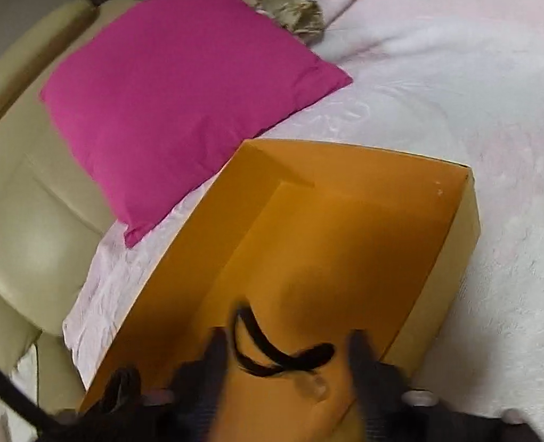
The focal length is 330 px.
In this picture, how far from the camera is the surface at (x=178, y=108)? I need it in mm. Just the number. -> 393
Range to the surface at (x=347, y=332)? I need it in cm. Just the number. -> 19.5
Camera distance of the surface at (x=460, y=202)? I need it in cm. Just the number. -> 13.9
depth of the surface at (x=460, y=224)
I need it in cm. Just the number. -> 14.5
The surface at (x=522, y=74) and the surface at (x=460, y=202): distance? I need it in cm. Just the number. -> 26.8
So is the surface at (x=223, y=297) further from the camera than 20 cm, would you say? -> yes
